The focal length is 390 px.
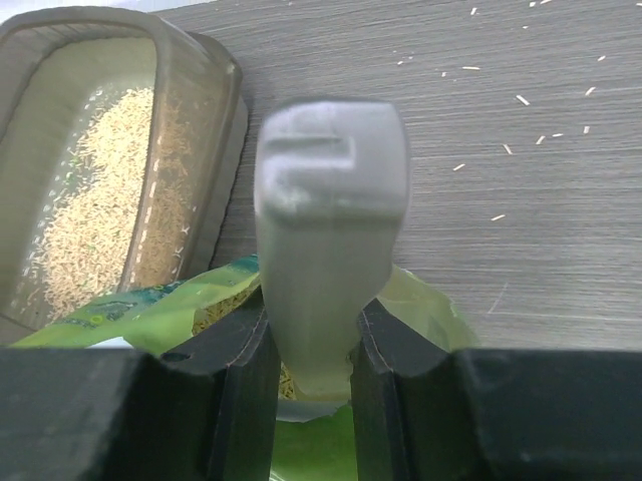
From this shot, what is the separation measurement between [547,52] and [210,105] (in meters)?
0.281

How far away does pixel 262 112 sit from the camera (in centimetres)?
39.0

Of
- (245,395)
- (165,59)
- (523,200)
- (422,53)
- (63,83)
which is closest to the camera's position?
(245,395)

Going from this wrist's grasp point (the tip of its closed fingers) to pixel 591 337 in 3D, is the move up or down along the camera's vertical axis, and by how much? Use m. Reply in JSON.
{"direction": "down", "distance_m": 0.050}

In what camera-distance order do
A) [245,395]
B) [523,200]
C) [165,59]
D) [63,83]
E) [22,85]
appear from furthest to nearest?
[63,83], [22,85], [523,200], [165,59], [245,395]

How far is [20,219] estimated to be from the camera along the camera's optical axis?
1.379ft

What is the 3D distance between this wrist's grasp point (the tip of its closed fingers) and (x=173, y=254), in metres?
0.187

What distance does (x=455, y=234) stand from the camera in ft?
1.029

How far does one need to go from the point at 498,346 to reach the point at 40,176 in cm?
48.6

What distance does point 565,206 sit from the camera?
295 millimetres

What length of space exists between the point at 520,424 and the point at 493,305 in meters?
0.290

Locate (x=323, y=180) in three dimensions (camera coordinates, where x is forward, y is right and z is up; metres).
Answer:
(0.076, 0.000, 0.011)

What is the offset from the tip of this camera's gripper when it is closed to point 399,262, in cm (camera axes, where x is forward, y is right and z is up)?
(17.2, 6.6, 0.0)

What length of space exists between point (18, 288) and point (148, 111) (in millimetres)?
237

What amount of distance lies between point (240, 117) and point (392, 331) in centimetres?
29.5

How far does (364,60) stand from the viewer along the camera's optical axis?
1.214 ft

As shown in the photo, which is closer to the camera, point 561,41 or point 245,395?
point 245,395

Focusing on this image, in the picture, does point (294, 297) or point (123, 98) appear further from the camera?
point (123, 98)

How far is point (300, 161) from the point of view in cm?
7.7

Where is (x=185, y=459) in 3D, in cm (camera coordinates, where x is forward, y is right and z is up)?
(5.1, -1.8, -2.9)

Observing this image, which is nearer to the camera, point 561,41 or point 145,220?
point 145,220

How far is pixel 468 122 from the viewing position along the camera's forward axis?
0.329 metres

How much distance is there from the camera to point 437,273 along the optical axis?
12.25 inches

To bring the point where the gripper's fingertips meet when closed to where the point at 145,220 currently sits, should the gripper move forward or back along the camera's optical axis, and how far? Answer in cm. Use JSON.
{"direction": "forward", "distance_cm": 13.4}

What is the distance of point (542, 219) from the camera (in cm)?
29.8

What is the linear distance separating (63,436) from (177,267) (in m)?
0.288

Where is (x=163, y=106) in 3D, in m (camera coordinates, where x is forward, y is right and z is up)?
(0.281, -0.115, 0.096)
